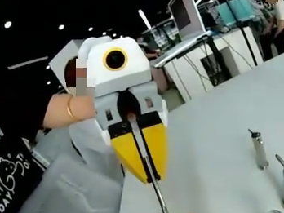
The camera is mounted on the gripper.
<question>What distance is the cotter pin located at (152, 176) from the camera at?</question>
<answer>Its depth is about 11.8 centimetres.</answer>
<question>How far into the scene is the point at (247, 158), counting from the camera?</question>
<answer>Around 23.5 centimetres.</answer>
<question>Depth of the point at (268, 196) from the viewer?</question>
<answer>It's roughly 15.4 centimetres from the lens.</answer>
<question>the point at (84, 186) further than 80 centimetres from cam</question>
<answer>no</answer>
